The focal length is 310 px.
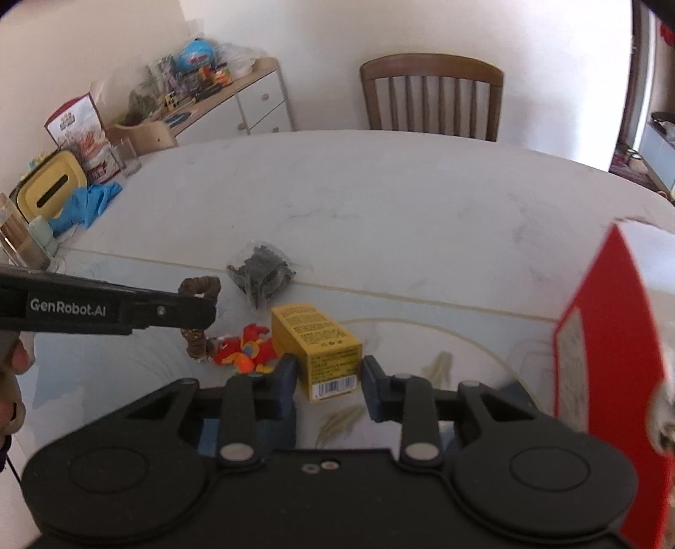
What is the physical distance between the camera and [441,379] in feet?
0.645

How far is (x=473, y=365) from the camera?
7.79 inches

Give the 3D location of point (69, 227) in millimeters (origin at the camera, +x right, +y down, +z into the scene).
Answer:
(-549, -127, 477)

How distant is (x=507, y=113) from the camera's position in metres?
0.851

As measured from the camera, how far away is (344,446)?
7.08 inches

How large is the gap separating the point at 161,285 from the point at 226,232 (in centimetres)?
9.5

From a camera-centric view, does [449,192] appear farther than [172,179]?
No

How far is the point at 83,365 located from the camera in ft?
0.828

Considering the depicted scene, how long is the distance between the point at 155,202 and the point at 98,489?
1.638 ft

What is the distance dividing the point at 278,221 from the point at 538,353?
0.280m

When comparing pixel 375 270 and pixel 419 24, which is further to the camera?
pixel 419 24

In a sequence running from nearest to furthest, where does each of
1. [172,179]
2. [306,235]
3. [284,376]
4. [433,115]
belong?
1. [284,376]
2. [306,235]
3. [172,179]
4. [433,115]

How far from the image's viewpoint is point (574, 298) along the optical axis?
164 mm

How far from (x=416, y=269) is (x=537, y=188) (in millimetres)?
209

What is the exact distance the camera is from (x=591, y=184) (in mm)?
298

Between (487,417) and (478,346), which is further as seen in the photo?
(478,346)

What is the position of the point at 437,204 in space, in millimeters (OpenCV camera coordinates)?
(112, -89, 310)

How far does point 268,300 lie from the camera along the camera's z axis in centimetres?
26.4

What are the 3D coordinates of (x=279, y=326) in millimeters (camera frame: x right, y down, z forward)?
(-27, 20, 161)

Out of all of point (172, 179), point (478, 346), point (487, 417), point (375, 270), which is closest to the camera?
point (487, 417)

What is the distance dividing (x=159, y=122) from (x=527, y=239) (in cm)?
74.7

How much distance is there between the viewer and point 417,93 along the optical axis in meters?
0.871

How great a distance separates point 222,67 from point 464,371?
1114 mm
